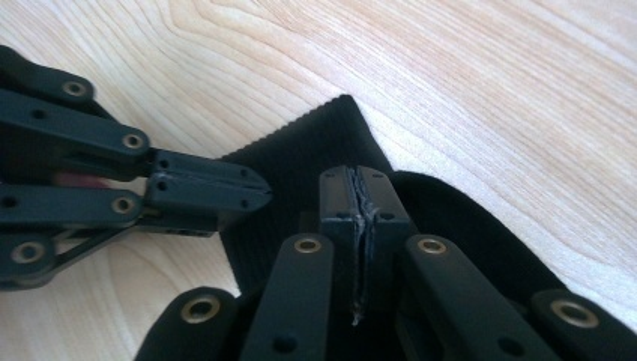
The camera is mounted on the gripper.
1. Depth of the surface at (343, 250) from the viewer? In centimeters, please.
It's 7.9 centimeters away.
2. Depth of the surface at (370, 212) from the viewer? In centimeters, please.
It's 8.0 centimeters away.
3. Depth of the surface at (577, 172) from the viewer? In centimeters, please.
It's 12.1 centimeters away.
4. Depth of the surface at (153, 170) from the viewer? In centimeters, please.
It's 10.0 centimeters away.
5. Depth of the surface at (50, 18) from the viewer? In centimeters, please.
It's 20.7 centimeters away.
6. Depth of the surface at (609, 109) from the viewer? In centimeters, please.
It's 12.8 centimeters away.
